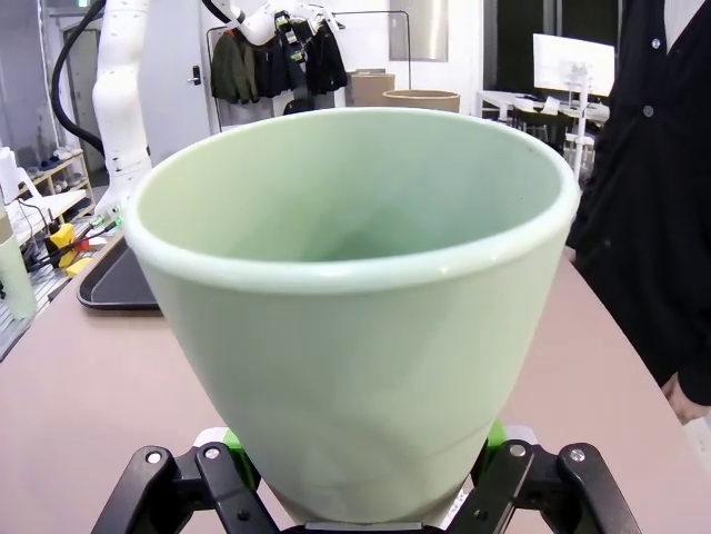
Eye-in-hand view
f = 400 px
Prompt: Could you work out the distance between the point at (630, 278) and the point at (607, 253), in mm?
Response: About 54 millimeters.

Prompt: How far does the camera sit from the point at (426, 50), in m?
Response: About 3.755 meters.

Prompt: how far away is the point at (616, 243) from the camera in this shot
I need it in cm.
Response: About 47.9 centimeters.

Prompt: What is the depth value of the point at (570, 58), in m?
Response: About 2.375 meters.

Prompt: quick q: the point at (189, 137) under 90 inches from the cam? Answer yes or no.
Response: No.

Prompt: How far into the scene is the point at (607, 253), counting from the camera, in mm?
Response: About 499 millimeters.

